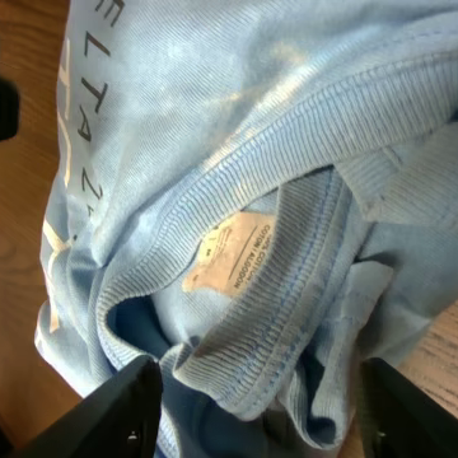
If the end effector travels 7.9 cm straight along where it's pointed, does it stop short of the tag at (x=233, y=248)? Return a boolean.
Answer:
False
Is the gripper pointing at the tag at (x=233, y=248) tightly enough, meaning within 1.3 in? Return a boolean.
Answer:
True
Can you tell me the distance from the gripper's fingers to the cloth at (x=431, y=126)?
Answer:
7.1 cm
